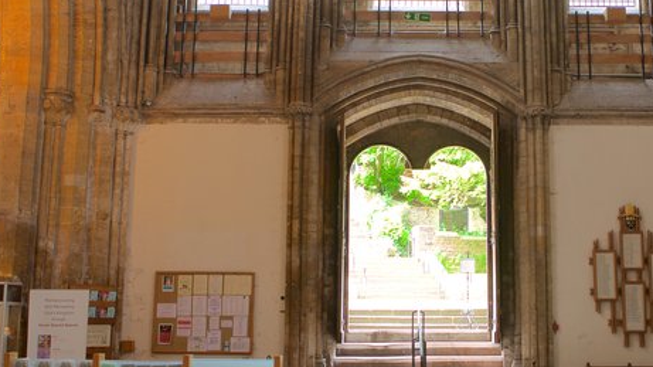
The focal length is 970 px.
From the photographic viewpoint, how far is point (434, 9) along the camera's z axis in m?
15.6

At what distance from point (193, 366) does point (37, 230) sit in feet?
17.1

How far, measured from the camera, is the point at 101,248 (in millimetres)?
14511

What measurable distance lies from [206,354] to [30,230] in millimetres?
3045

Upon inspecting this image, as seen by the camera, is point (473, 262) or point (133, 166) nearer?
point (133, 166)

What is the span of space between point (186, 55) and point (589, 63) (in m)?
6.44

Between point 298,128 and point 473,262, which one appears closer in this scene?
point 298,128

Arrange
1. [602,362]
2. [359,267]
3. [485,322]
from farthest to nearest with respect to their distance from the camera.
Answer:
[359,267] > [485,322] > [602,362]

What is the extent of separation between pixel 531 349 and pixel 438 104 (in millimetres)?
4275

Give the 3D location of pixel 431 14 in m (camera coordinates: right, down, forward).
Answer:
(1.69, -2.72, 15.35)

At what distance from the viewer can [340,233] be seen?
15.0 metres

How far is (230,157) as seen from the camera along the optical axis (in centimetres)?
1489

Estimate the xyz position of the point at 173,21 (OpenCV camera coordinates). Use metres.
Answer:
(-2.45, -2.61, 15.65)

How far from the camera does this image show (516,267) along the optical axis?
47.9 feet

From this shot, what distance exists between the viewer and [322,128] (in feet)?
48.8

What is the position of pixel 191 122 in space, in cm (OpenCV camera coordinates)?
(-205, -95, 1503)

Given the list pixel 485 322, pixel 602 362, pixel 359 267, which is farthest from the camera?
pixel 359 267

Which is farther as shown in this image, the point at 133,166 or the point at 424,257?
the point at 424,257

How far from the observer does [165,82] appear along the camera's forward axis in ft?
50.5

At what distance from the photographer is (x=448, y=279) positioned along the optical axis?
26511 millimetres

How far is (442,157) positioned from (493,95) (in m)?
17.9

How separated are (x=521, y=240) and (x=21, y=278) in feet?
23.3

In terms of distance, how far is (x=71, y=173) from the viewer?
14427mm
